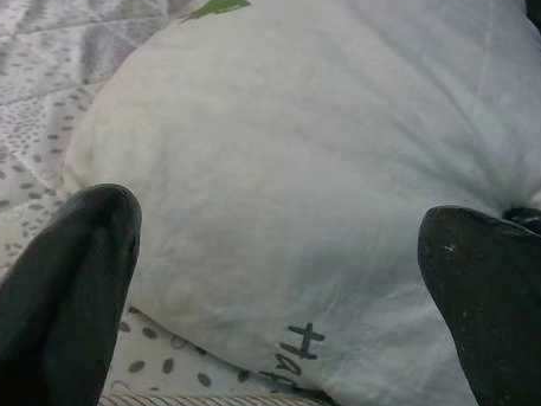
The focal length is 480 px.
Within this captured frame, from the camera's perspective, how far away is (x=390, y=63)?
0.263 meters

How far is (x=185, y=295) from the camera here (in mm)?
258

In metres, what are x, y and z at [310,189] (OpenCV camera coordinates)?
(0.020, -0.006, 0.234)

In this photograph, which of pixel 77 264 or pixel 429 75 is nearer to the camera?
pixel 77 264

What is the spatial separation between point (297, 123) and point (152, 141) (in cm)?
7.6

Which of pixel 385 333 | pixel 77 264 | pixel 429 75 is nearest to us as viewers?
pixel 77 264

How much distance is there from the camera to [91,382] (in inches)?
2.99

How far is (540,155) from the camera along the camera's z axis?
0.241 m

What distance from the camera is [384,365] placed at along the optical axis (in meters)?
0.229

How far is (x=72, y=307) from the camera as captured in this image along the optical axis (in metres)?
0.066

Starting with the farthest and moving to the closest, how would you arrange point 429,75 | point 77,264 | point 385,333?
point 429,75
point 385,333
point 77,264

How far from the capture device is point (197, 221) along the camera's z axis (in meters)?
0.245

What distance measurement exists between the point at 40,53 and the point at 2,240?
0.779 feet

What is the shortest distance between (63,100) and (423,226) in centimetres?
37.8

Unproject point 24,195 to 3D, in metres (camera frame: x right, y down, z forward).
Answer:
(-0.165, -0.005, 0.316)

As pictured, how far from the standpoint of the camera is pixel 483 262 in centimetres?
8.1

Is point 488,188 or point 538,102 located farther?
point 538,102

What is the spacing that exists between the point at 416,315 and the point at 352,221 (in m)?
0.051

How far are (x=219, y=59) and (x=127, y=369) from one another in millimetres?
175

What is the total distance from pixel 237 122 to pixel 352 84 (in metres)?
0.063

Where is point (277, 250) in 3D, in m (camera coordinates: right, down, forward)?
(0.004, 0.023, 0.238)

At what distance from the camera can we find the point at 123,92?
0.272 m
